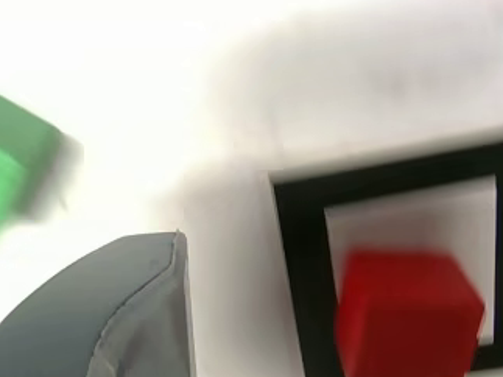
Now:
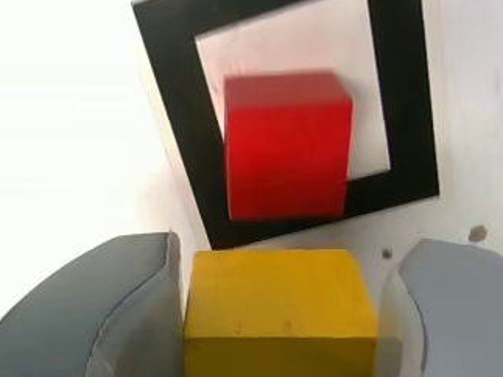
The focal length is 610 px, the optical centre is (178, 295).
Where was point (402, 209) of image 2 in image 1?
[499, 374]
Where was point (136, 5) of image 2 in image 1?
[274, 180]
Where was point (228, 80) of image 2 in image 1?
[351, 248]
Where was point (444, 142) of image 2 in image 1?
out of view
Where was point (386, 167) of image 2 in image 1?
[490, 341]
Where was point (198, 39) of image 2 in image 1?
[328, 211]
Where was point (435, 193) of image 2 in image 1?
out of view
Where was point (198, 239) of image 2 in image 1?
out of view
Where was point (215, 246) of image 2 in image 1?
out of view
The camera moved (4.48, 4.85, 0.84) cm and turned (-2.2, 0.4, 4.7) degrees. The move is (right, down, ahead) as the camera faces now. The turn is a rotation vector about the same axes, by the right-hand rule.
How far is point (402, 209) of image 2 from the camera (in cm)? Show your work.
In image 1: (499, 374)
Lens distortion: small
Without the rotation = (499, 374) rotated by (2.2, -0.4, -4.7) degrees = (497, 324)
Shift in y = 324 - 209 = 115 px
Pixels from centre = 324 - 295 = 29 px
Depth = (focal length · move down - pixels from centre · move ahead) / shift = (610 · 4.85 - 29 · 0.84) / 115 = (2958.5 - 24.36) / 115 = 2934.14 / 115 = 25.5 cm
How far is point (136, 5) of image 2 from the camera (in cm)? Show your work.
In image 1: (274, 180)
Lens distortion: small
Without the rotation = (274, 180) rotated by (2.2, -0.4, -4.7) degrees = (260, 148)
Shift in y = 148 - 5 = 143 px
Pixels from centre = 148 - 295 = -147 px
Depth = (focal length · move down - pixels from centre · move ahead) / shift = (610 · 4.85 - (-147) · 0.84) / 143 = (2958.5 - (-123.48)) / 143 = 3081.98 / 143 = 21.6 cm
